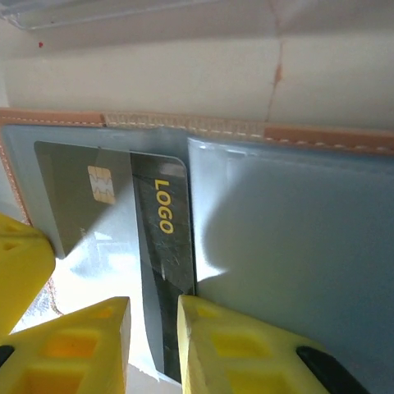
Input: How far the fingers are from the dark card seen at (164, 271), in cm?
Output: 1.3 centimeters
